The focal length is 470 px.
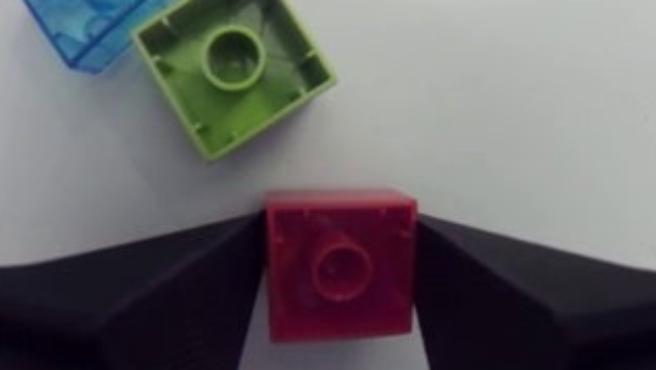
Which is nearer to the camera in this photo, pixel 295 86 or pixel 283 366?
pixel 295 86

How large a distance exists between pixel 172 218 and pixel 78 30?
0.05 metres

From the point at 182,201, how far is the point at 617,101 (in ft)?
0.44

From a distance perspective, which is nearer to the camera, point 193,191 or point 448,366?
point 448,366

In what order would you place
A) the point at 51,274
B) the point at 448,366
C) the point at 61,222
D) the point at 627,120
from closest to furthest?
the point at 51,274 < the point at 448,366 < the point at 61,222 < the point at 627,120

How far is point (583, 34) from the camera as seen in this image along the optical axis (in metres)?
0.13

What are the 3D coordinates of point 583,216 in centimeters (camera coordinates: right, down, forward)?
(8.0, 1.3, 13.5)

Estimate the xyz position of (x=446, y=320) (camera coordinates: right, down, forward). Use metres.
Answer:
(0.022, 0.026, 0.084)

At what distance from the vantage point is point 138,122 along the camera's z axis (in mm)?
110

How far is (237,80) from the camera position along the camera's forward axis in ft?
0.33

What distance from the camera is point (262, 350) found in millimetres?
123

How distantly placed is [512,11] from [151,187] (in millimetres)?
109

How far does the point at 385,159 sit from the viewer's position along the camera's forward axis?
0.397ft

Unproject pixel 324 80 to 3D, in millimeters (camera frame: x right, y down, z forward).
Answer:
(-1, -21, 94)

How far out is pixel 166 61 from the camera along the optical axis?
0.10m

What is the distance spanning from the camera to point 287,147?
117 millimetres

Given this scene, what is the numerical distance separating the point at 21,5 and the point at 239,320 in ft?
0.32

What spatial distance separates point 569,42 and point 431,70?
48 millimetres

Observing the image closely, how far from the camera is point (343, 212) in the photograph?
100 mm

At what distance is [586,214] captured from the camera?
0.442ft

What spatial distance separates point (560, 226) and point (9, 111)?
0.16 metres

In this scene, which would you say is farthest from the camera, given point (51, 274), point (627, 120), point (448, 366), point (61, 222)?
point (627, 120)

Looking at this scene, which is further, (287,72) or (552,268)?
(287,72)
